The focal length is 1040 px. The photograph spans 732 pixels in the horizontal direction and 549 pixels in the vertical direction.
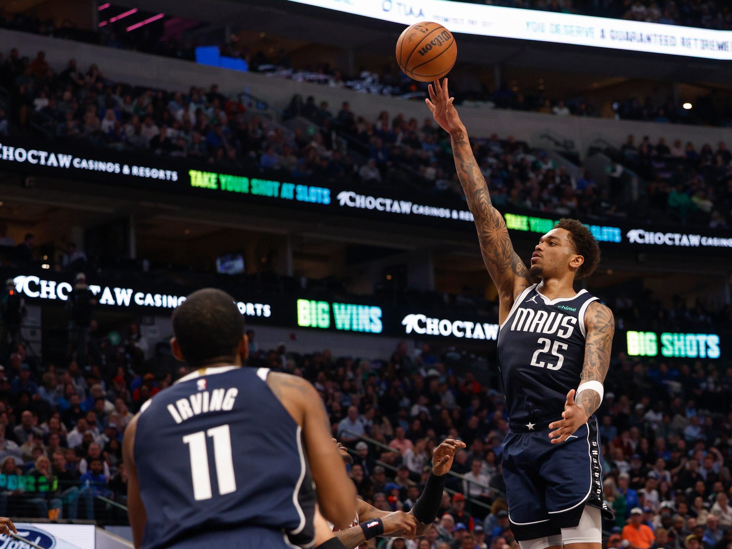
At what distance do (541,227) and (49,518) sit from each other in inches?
770

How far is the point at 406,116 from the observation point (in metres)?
32.1

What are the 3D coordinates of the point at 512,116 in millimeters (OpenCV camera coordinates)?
(4774, -5164, 33966)

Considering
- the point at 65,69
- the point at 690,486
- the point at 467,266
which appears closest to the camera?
the point at 690,486

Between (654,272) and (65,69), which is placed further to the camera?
(654,272)

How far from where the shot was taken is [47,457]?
12.6m

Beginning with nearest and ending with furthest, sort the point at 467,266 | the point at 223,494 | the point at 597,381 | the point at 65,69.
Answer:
the point at 223,494 → the point at 597,381 → the point at 65,69 → the point at 467,266

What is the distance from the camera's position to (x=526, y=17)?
109ft

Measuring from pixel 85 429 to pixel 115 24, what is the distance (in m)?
20.5

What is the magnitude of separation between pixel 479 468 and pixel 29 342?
8227mm

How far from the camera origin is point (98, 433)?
47.0 ft

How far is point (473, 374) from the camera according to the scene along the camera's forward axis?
24358 mm

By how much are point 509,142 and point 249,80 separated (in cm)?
824

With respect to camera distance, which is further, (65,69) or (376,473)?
(65,69)

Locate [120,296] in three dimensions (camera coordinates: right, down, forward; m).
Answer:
(-5.14, 0.46, 21.77)

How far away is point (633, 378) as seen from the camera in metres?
25.2

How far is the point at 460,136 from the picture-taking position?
5695mm

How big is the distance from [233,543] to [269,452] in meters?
0.28

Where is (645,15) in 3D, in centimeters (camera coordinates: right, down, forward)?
(952, -883, 3549)

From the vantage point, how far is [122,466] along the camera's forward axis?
527 inches

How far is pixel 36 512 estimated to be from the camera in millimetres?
11315

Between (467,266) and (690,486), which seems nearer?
(690,486)

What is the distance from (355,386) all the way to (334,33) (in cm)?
1512
